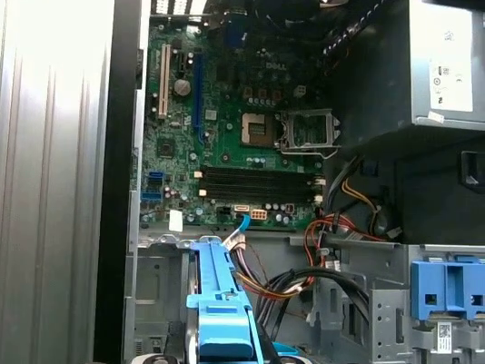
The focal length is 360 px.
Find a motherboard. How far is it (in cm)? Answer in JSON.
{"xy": [237, 142], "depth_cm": 43.4}
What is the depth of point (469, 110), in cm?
32.1
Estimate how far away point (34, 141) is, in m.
0.42
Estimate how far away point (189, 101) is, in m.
0.43
